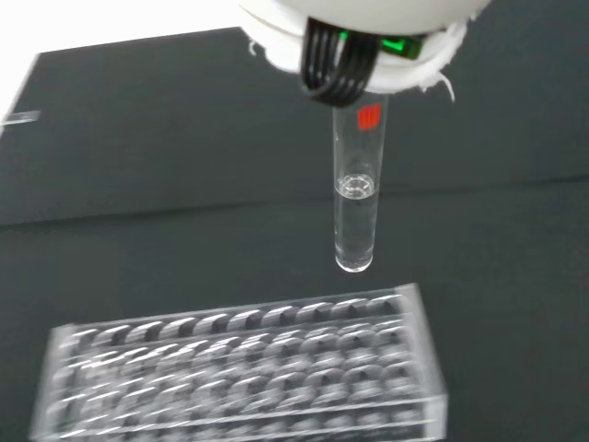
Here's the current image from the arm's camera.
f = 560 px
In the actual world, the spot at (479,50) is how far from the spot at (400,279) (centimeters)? 33.8 cm
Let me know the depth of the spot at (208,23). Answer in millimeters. 783 mm
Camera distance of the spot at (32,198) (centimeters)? 59.6 cm
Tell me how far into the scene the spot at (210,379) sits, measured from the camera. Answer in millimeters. 426 mm
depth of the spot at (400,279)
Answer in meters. 0.467 m
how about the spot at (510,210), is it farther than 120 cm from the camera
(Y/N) N
